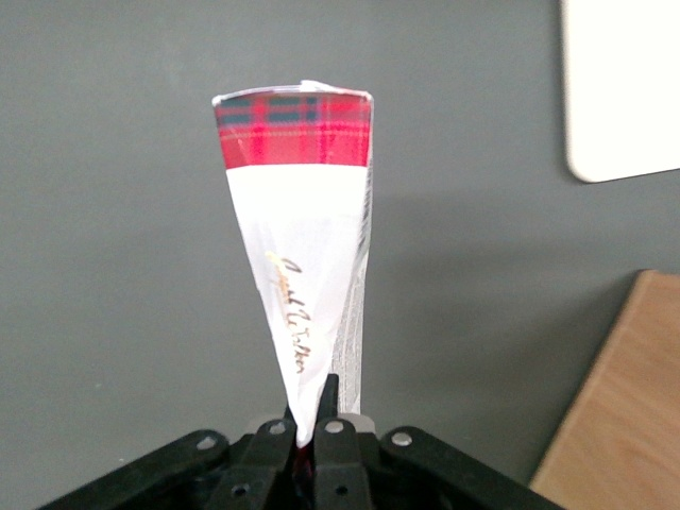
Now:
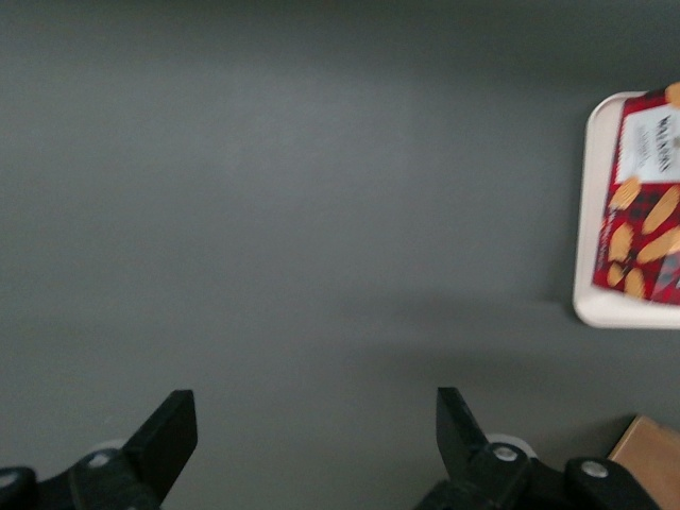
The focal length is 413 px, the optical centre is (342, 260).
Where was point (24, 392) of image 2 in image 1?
[1, 368]
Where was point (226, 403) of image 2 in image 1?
[228, 335]
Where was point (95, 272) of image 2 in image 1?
[47, 218]
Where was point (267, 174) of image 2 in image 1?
[221, 67]
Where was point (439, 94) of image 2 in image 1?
out of view
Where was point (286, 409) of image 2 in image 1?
hidden
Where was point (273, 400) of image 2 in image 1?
hidden
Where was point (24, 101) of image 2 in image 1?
out of view
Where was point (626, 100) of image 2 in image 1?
out of view
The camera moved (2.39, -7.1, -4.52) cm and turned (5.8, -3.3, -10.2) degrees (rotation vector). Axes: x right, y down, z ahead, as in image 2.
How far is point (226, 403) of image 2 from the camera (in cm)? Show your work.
Match in image 1: (228, 335)
Lens distortion: small
Corrected for the turn = (228, 335) rotated by (-5.8, 3.3, 10.2) degrees = (236, 358)
Disparity in y = 358 - 403 = -45 px
Pixels from centre = 358 - 260 = 98 px
Depth = (focal length × move down - pixels from centre × move ahead) / disparity = (413 × (-7.1) - 98 × (-4.52)) / (-45) = (-2932.3 - (-442.96)) / (-45) = -2489.34 / (-45) = 55.3 cm
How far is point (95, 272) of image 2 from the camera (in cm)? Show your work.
Match in image 1: (47, 218)
Lens distortion: small
Corrected for the turn = (47, 218) rotated by (-5.8, 3.3, 10.2) degrees = (92, 214)
Disparity in y = 214 - 272 = -58 px
Pixels from centre = 214 - 260 = -46 px
Depth = (focal length × move down - pixels from centre × move ahead) / disparity = (413 × (-7.1) - (-46) × (-4.52)) / (-58) = (-2932.3 - 207.92) / (-58) = -3140.22 / (-58) = 54.1 cm
